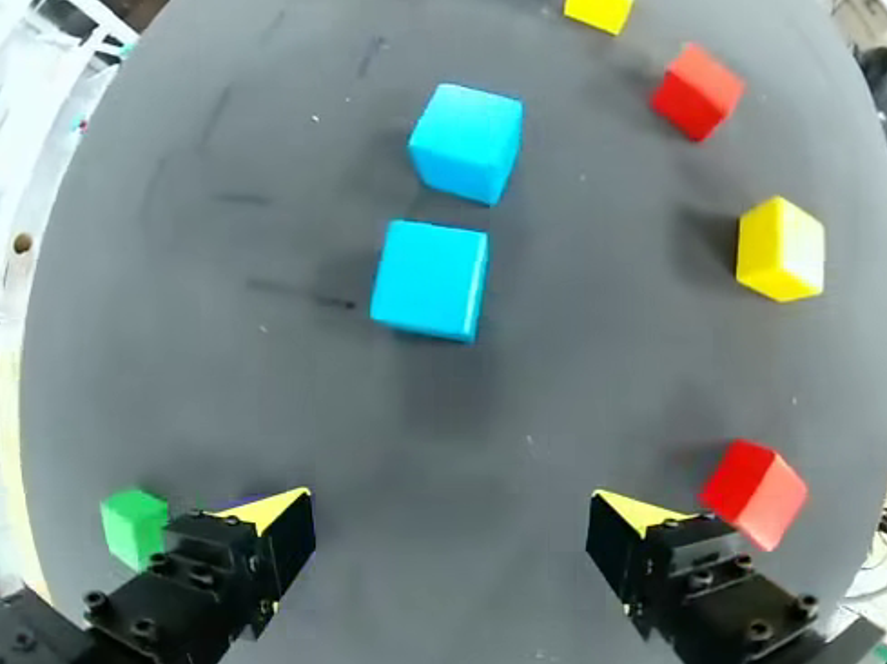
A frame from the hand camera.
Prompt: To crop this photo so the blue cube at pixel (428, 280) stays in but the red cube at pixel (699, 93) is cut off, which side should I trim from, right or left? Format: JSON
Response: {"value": "right"}

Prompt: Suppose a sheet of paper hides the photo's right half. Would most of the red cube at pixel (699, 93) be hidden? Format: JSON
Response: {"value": "yes"}

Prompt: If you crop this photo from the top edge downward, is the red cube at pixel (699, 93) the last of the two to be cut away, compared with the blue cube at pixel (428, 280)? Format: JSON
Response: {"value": "no"}

